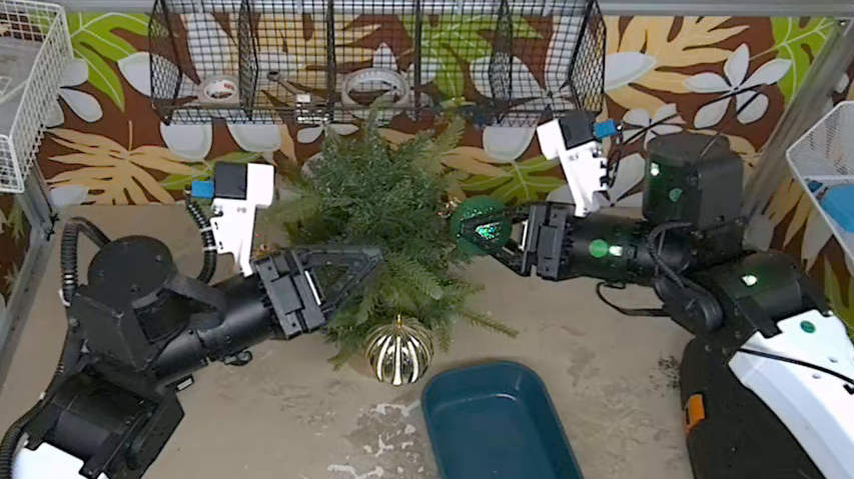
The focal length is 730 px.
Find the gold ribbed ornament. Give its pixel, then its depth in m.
(398, 353), 0.754 m
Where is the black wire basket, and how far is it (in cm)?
(335, 41), 99.0 cm
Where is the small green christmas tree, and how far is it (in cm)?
(373, 173), 79.4 cm
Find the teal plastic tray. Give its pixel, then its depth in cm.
(509, 468), 94.7 cm
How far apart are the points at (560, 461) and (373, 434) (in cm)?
24.0
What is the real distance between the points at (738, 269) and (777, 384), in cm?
8.7
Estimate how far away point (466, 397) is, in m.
1.002
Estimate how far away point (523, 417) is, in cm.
98.1
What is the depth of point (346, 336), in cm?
81.9
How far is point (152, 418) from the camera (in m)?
0.507
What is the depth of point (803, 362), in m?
0.474
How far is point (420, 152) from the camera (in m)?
0.808
